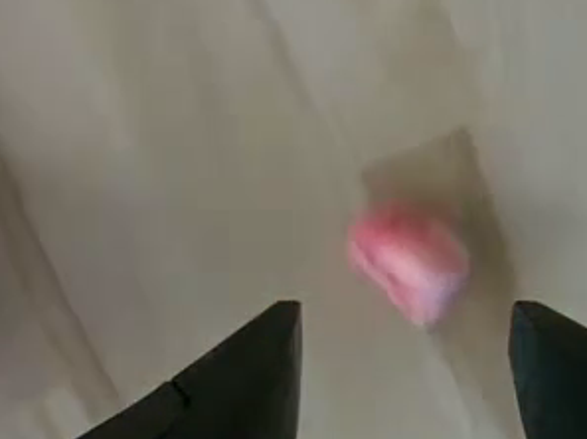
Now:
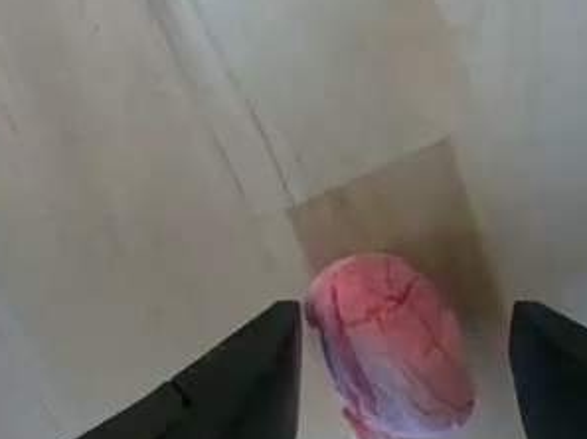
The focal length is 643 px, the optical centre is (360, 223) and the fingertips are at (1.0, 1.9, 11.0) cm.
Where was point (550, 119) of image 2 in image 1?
[536, 117]
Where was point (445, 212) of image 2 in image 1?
[466, 176]
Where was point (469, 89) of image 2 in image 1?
[480, 96]
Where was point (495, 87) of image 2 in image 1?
[496, 97]
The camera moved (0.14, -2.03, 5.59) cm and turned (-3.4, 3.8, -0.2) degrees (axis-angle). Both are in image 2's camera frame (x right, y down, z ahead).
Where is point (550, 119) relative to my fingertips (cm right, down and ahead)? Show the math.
In image 1: (536, 117)
Lens distortion: small
With the camera's turn undone = (536, 117) rotated by (3.4, -3.8, 0.2) degrees = (493, 80)
Parallax in x = 493 - 550 = -57 px
Pixels from centre = 493 - 360 = 133 px
Depth = (focal length × move right - pixels from centre × move ahead) / parallax = (643 × 0.14 - 133 × 5.59) / (-57) = (90.02 - 743.47) / (-57) = -653.45 / (-57) = 11.5 cm
Right of the camera = (x - centre x) × depth / focal length = (550 - 360) × 11.5 / 643 = 3.4 cm
Down from the camera = (y - centre y) × depth / focal length = (119 - 223) × 11.5 / 643 = -1.9 cm
From the fingertips = (right, down, depth) - fingertips = (3.4, -1.9, 11.5) - (1.0, 1.9, 11.0) = (2.4, -3.8, 0.5) cm
Between the fingers? no
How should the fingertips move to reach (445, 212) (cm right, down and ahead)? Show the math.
In image 1: (466, 176)
Lens distortion: small
With the camera's turn undone = (466, 176) rotated by (3.4, -3.8, 0.2) degrees = (423, 138)
Parallax in y = 138 - 212 = -74 px
Pixels from centre = 138 - 223 = -85 px
Depth = (focal length × move down - pixels from centre × move ahead) / parallax = (643 × (-2.03) - (-85) × 5.59) / (-74) = (-1305.29 - (-475.15)) / (-74) = -830.14 / (-74) = 11.2 cm
Right of the camera = (x - centre x) × depth / focal length = (445 - 360) × 11.2 / 643 = 1.5 cm
Down from the camera = (y - centre y) × depth / focal length = (212 - 223) × 11.2 / 643 = -0.2 cm
From the fingertips = (right, down, depth) - fingertips = (1.5, -0.2, 11.2) - (1.0, 1.9, 11.0) = (0.5, -2.1, 0.2) cm
Between the fingers? no
